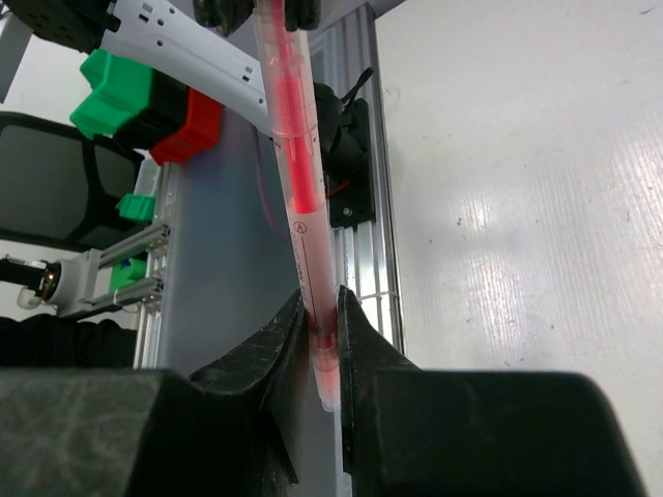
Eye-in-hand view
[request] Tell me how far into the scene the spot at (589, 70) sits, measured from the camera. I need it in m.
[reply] approx. 0.431 metres
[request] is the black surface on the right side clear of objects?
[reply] It's white, not black, and yes, it's clear
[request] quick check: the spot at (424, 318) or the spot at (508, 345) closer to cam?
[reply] the spot at (508, 345)
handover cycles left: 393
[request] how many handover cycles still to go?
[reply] 393 cycles
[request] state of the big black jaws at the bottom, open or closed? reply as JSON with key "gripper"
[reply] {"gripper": "closed"}
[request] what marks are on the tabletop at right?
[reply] small dark specks
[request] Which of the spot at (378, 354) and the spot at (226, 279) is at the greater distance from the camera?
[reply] the spot at (226, 279)
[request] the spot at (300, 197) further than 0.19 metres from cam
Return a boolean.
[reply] false
